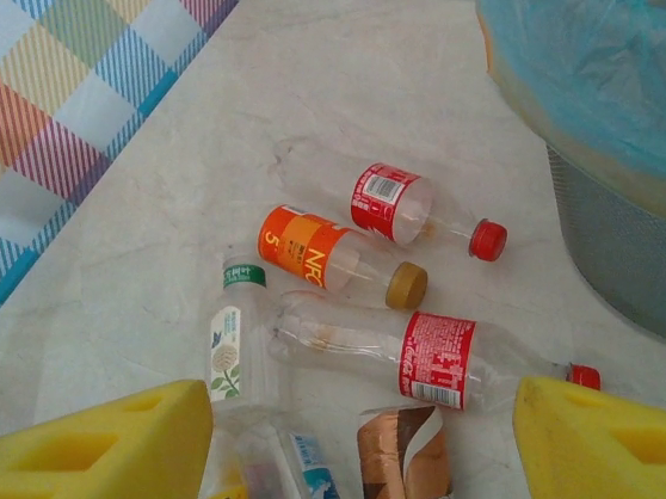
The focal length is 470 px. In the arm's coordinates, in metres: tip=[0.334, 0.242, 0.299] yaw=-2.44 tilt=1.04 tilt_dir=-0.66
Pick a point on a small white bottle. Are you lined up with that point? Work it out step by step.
Small white bottle: at (228, 344)
Where the gripper would land if it went straight down: (500, 476)
Offset right in the picture ~ -0.196 m
Offset up in the picture ~ 0.099 m
Picture right, in the arm's axes = (cos(yaw), sin(yaw)) = (cos(-2.44), sin(-2.44)) = (-0.764, -0.645)
Picture up, in the arm's axes = (-sin(yaw), cos(yaw)) = (0.645, -0.764)
Move = offset right * picture right + offset up * picture up = -0.196 * (-0.764, -0.645) + 0.099 * (0.645, -0.764) = (0.214, 0.051) m
Goal = tip + move = (0.334, 0.242) + (0.214, 0.051) = (0.548, 0.293) m
Length of the move = sqrt(0.214**2 + 0.051**2) = 0.220 m
Lined up (within 0.02 m)? 0.220 >= 0.02, so no
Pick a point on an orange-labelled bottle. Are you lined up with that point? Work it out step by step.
Orange-labelled bottle: at (324, 254)
Where the gripper would land if it went straight down: (500, 476)
Offset right in the picture ~ -0.110 m
Offset up in the picture ~ 0.164 m
Picture right, in the arm's axes = (cos(yaw), sin(yaw)) = (cos(-2.44), sin(-2.44)) = (-0.764, -0.645)
Picture up, in the arm's axes = (-sin(yaw), cos(yaw)) = (0.645, -0.764)
Move = offset right * picture right + offset up * picture up = -0.110 * (-0.764, -0.645) + 0.164 * (0.645, -0.764) = (0.190, -0.054) m
Goal = tip + move = (0.334, 0.242) + (0.190, -0.054) = (0.524, 0.188) m
Length of the move = sqrt(0.190**2 + (-0.054)**2) = 0.198 m
Lined up (within 0.02 m)? 0.198 >= 0.02, so no
